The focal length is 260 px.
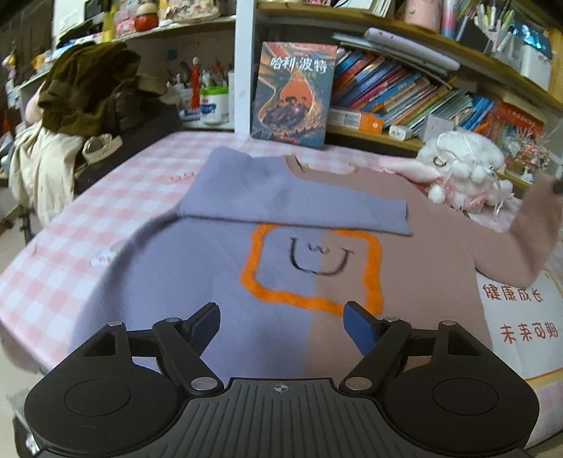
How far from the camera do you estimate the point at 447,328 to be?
0.082 metres

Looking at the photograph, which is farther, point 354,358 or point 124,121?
point 124,121

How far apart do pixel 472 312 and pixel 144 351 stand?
0.910 ft

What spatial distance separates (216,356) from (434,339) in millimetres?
147

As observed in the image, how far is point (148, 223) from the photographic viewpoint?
0.881 ft

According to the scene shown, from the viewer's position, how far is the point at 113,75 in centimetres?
42.4

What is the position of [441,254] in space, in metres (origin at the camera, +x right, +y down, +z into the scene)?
(0.191, 0.014, 0.276)

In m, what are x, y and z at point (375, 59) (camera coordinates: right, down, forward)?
(0.221, -0.437, 0.487)

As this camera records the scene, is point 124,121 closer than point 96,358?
No

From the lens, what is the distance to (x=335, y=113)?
21.37 inches

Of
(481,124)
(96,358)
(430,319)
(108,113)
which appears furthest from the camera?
(481,124)

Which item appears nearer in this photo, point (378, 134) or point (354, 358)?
point (354, 358)

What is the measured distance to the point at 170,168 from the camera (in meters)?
0.419

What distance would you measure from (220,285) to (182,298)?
0.036 m

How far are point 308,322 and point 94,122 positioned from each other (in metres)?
0.559

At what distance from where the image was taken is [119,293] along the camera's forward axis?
202 mm

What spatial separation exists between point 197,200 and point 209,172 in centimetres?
5.6

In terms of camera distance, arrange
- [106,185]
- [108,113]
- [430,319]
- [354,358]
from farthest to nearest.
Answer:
[108,113], [106,185], [430,319], [354,358]

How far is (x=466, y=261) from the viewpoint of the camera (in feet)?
0.866

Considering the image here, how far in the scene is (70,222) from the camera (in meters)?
0.288

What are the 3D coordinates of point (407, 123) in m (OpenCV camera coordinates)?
(0.317, -0.302, 0.561)

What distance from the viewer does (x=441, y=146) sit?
1.171 feet

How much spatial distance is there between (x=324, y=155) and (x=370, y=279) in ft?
1.095
